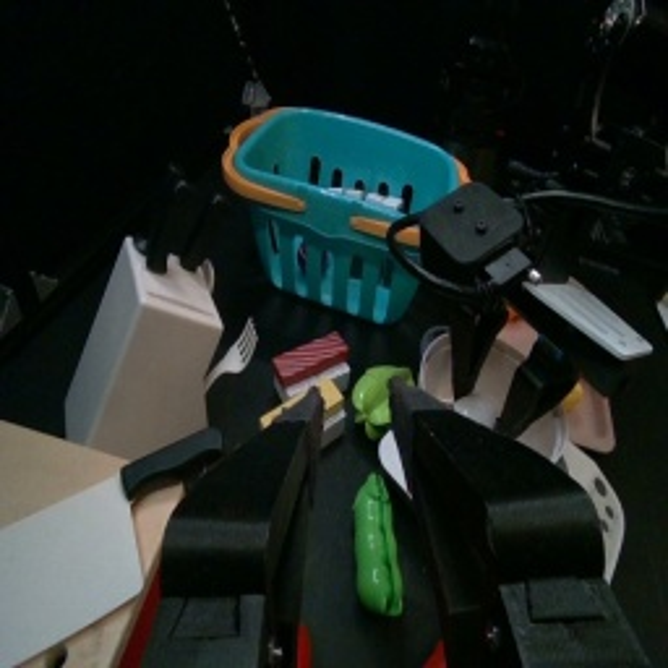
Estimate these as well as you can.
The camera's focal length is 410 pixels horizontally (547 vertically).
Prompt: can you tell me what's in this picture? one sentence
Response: a robot gripper reaches over a dark table with toy food, a teal basket, a knife block, a cleaver on a wooden board and some other kitchen items.

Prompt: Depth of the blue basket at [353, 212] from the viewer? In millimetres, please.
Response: 403 millimetres

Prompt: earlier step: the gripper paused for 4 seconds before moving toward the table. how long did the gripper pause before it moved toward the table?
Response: 4 seconds

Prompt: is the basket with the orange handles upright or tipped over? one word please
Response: upright

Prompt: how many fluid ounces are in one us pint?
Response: 16 fluid ounces

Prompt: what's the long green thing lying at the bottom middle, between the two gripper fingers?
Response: a toy pea pod

